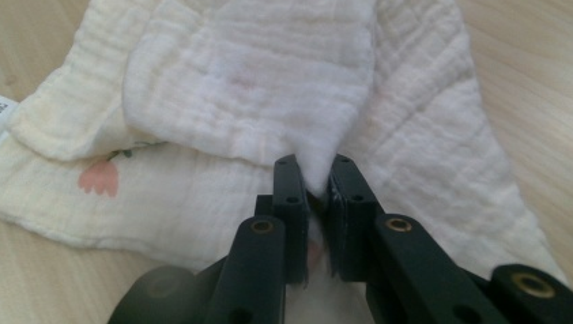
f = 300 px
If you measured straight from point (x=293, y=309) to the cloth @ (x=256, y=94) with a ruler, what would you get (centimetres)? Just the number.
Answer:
7.6
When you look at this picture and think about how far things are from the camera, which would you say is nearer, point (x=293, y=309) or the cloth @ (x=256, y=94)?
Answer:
point (x=293, y=309)
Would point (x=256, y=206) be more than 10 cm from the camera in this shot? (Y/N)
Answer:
N
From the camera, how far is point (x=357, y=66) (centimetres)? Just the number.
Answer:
11.2
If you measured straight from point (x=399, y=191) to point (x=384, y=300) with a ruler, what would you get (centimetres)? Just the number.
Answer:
3.8
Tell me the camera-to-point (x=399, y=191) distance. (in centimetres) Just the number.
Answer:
9.4
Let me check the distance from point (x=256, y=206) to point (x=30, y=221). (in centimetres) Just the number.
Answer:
7.0
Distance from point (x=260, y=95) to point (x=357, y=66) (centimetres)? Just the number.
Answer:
3.8
